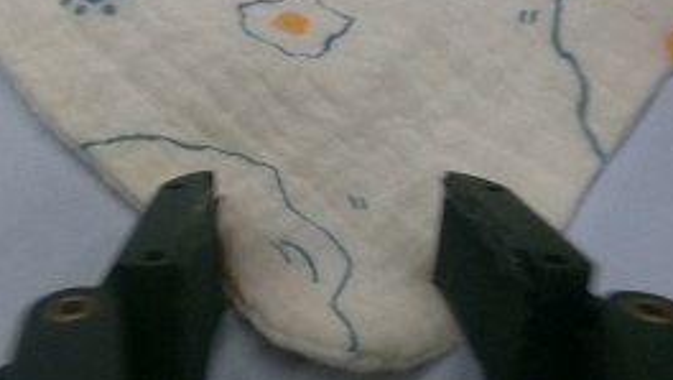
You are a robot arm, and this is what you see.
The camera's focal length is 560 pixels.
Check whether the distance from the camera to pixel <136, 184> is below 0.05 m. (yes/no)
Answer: no
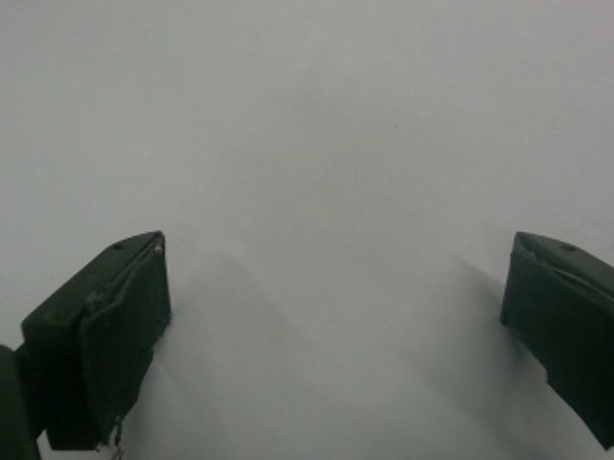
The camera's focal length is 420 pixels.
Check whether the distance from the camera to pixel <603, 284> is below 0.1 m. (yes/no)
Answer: yes
